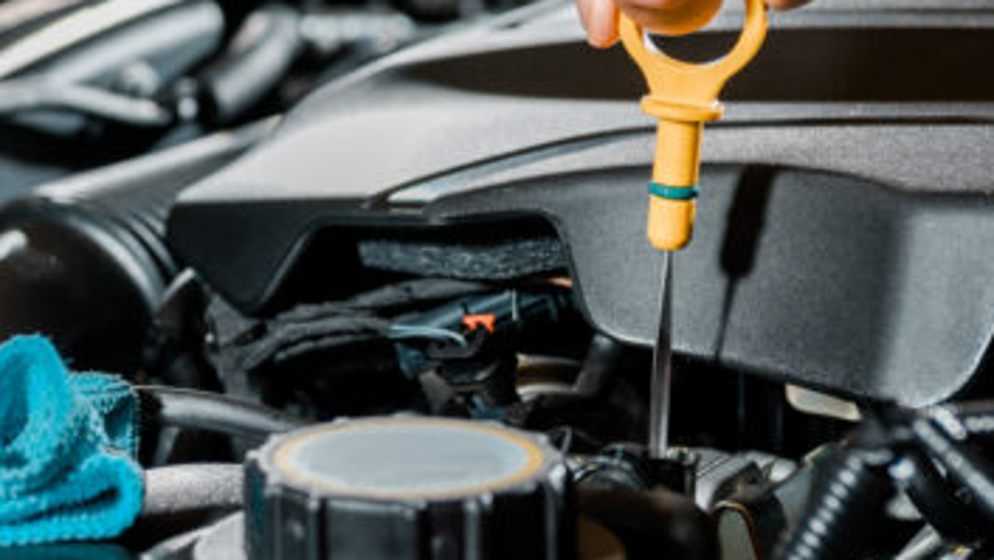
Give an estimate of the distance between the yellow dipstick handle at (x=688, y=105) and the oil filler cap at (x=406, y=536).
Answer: 15.3 cm
